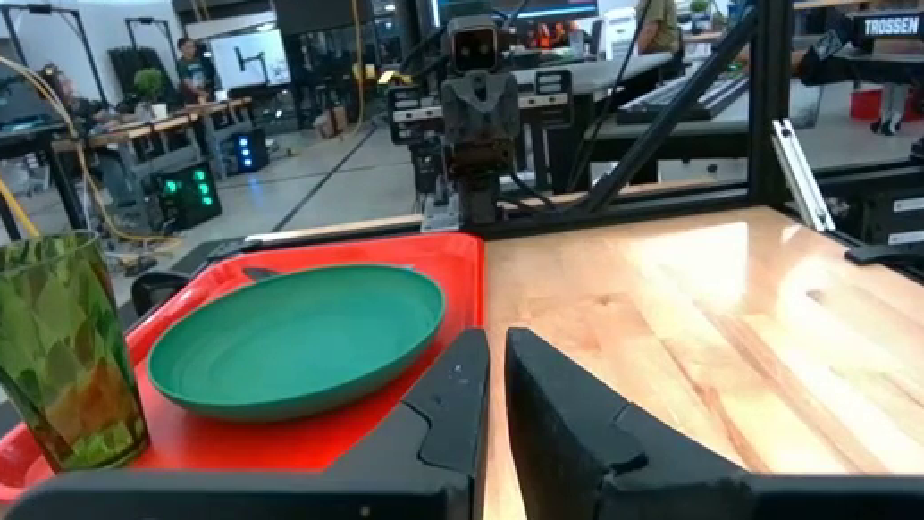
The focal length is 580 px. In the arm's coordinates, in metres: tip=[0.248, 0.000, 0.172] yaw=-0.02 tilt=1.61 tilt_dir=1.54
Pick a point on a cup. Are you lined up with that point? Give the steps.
Cup: pixel (27, 290)
Going straight down, the gripper lands: below the picture
Error right in the picture ≈ -0.261 m
Error up in the picture ≈ 0.220 m
Picture right, in the arm's axes = (cos(yaw), sin(yaw)) = (cos(-0.02), sin(-0.02)) = (1.000, -0.020)
Picture up, in the arm's axes = (-sin(yaw), cos(yaw)) = (0.020, 1.000)
Move = error right · picture right + error up · picture up = -0.261 · (1.000, -0.020) + 0.220 · (0.020, 1.000) = (-0.257, 0.225) m
Target = tip + move = (0.248, 0.000) + (-0.257, 0.225) = (-0.009, 0.225) m
Length of the move = √((-0.257)² + 0.225²) = 0.342 m
Lined up (within 0.02 m)? 0.342 ≥ 0.02, so no
